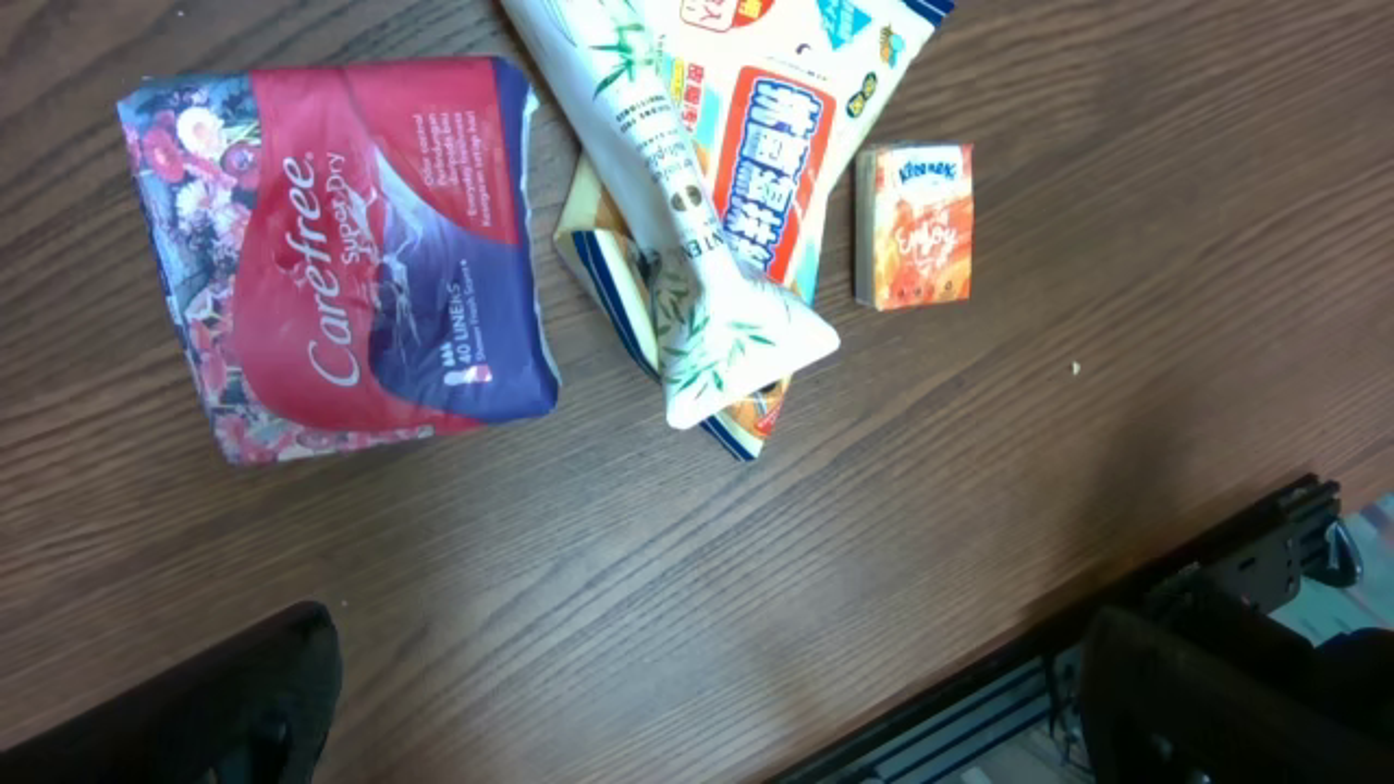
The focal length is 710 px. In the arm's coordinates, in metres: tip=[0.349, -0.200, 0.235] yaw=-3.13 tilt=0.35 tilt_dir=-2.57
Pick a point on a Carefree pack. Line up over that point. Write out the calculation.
Carefree pack: pixel (338, 260)
Spot straight below the gripper: (551, 348)
Error right in the image ≈ -0.069 m
Error up in the image ≈ 0.037 m
Image right, in the arm's axes = (cos(yaw), sin(yaw)) = (cos(-3.13), sin(-3.13)) = (-1.000, -0.012)
Image up, in the arm's axes = (-sin(yaw), cos(yaw)) = (0.012, -1.000)
Move = error right × image right + error up × image up = -0.069 × (-1.000, -0.012) + 0.037 × (0.012, -1.000) = (0.069, -0.036) m
New position = tip + move = (0.349, -0.200) + (0.069, -0.036) = (0.418, -0.236) m
Length of the move = √(0.069² + (-0.036)²) = 0.078 m
Lined up before the move (within 0.02 m)? 0.078 ≥ 0.02, so no
